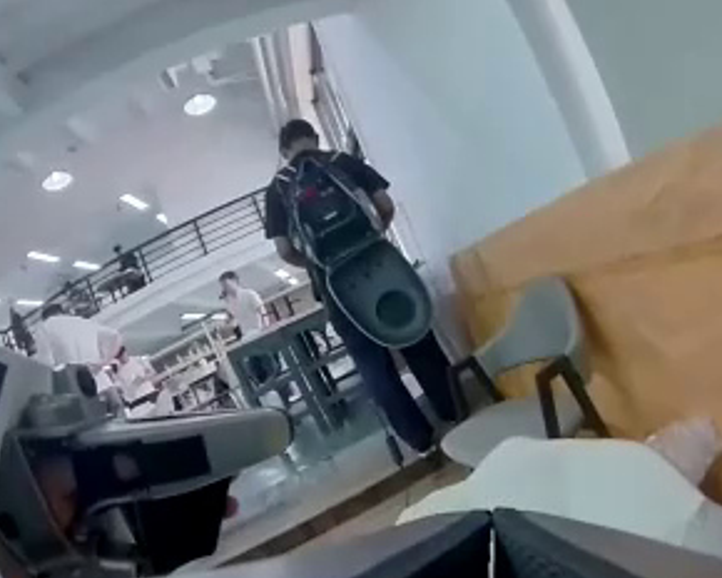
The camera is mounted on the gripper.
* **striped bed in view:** no
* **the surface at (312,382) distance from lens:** 8.8 ft
